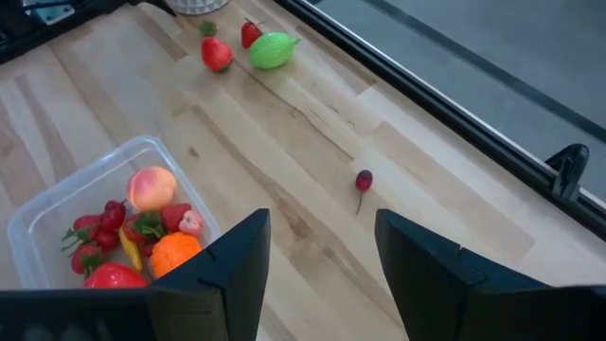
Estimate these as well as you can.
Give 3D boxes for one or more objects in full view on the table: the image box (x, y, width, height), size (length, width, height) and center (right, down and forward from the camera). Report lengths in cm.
green toy fruit: [249, 32, 51, 37], [8.1, 3.9, 4.1], [-3.9, -17.3, 45.7] cm

